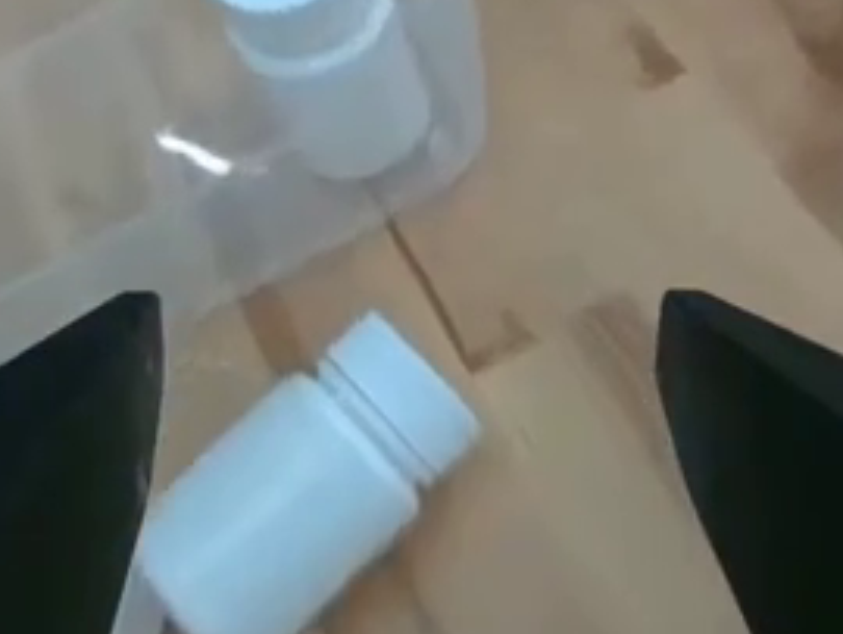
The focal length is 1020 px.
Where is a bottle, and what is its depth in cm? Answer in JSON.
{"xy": [291, 504], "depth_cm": 20.1}
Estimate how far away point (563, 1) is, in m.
0.288
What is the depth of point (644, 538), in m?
0.213
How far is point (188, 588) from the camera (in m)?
0.195
